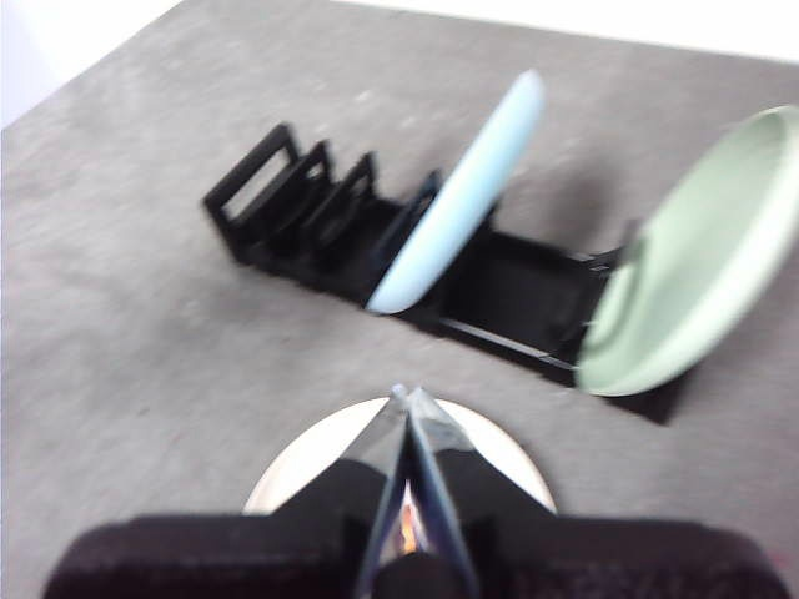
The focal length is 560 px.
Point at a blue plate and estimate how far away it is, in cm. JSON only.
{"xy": [468, 187], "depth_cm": 31.6}
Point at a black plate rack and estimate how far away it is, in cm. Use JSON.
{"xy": [289, 206], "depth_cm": 52.0}
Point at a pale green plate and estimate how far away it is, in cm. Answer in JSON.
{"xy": [699, 262], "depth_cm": 35.9}
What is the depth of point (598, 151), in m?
0.57
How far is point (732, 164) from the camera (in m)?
0.38
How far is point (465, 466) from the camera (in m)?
0.09
